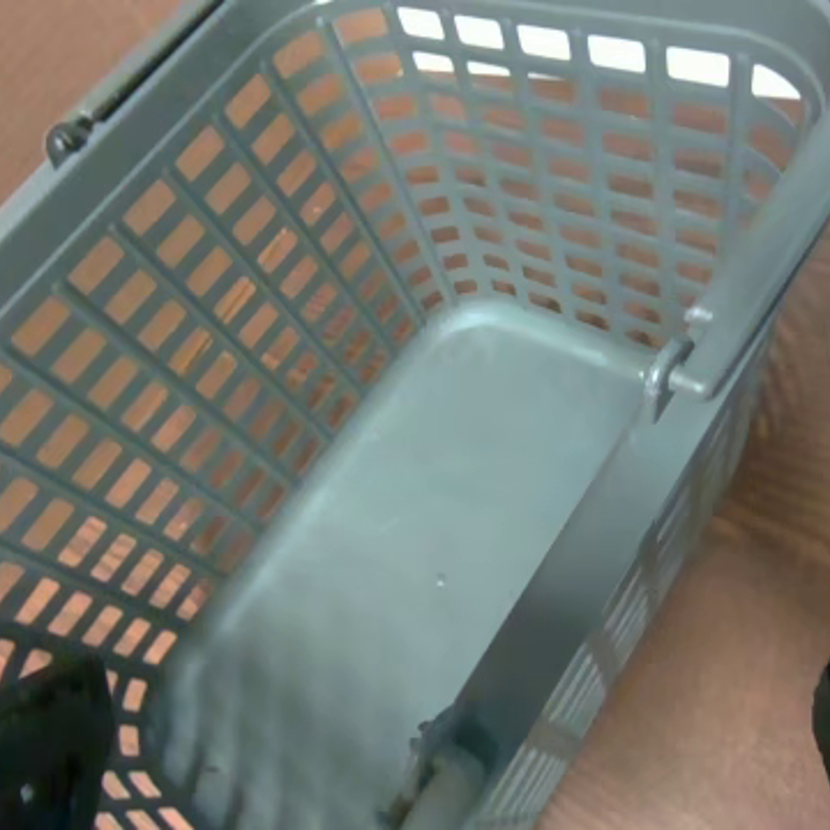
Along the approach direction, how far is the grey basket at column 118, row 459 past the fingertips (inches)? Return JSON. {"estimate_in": 10.2}
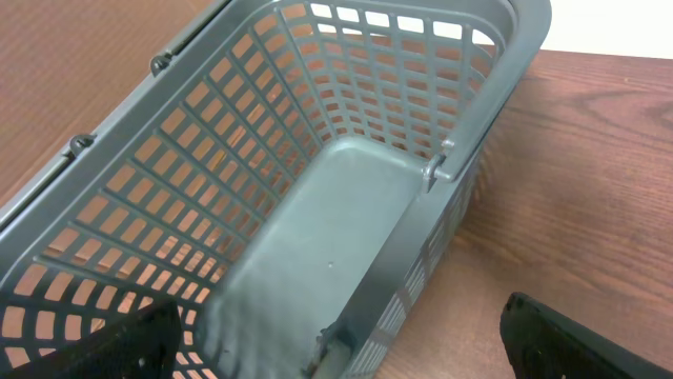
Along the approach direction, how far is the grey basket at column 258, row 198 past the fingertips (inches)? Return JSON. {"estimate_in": 13.4}
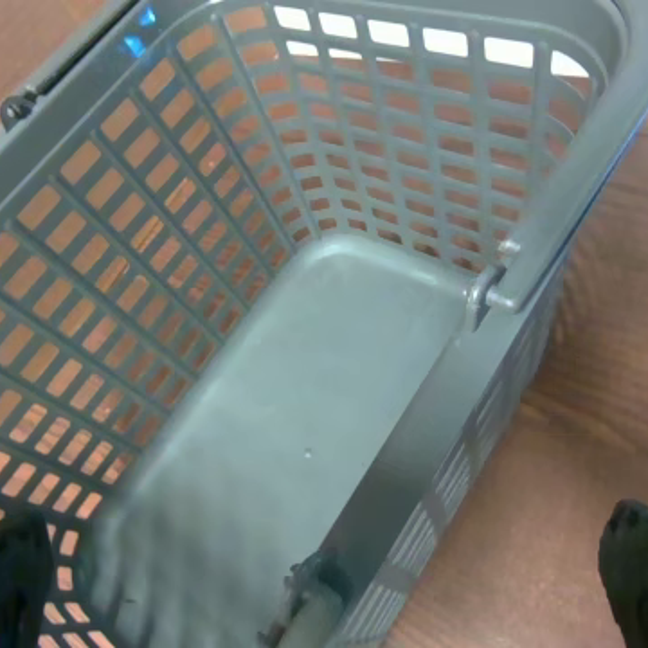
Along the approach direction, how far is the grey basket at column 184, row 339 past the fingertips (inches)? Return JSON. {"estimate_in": 13.5}
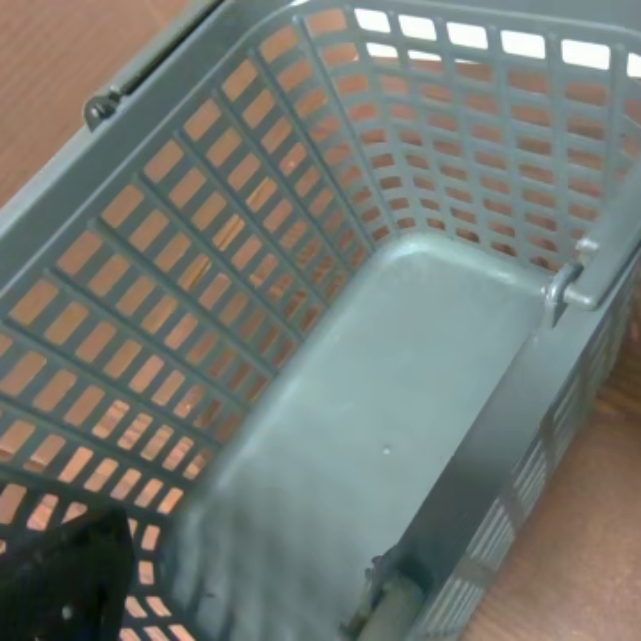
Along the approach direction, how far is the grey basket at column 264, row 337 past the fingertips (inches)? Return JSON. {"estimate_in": 13.4}
